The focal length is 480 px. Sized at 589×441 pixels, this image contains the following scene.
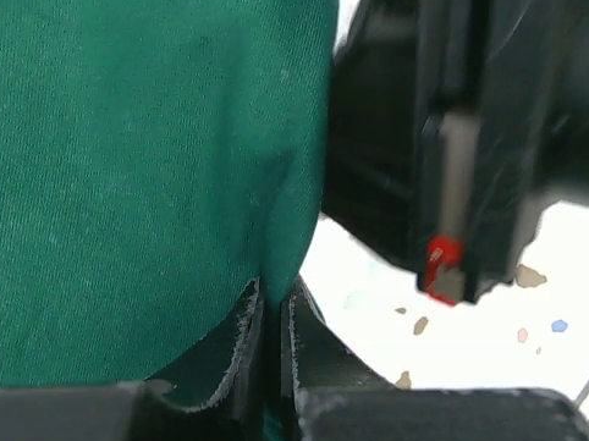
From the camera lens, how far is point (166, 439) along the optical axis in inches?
1.51

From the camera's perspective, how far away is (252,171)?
13.9 centimetres

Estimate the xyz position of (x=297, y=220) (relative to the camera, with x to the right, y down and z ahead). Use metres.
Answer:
(0.001, 0.000, 0.134)

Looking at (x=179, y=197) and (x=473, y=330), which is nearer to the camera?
(x=179, y=197)

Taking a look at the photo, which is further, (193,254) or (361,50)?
(193,254)

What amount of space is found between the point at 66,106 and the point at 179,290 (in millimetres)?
64

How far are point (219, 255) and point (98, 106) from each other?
0.057 meters

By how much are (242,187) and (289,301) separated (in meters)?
0.039

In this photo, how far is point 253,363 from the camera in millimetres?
84

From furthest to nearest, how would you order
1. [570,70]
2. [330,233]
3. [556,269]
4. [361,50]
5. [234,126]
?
[556,269]
[330,233]
[234,126]
[361,50]
[570,70]

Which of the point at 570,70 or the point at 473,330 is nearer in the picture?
the point at 570,70

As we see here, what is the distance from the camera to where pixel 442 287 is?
4.46 inches

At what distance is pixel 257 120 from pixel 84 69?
0.177ft

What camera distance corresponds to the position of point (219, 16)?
0.132 metres

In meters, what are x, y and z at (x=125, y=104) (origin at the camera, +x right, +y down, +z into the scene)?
(-0.051, -0.035, 0.142)

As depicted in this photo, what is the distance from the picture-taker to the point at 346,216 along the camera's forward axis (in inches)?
5.57

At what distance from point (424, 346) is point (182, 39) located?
0.546ft

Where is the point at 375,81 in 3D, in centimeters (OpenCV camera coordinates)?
(1.9, -3.3, 11.0)

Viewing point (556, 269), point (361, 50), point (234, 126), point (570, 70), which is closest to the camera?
point (570, 70)

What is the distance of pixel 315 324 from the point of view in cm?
10.5

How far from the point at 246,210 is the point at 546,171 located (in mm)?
83

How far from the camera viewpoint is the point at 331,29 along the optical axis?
12.8 centimetres

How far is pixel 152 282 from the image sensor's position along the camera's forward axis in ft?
0.493
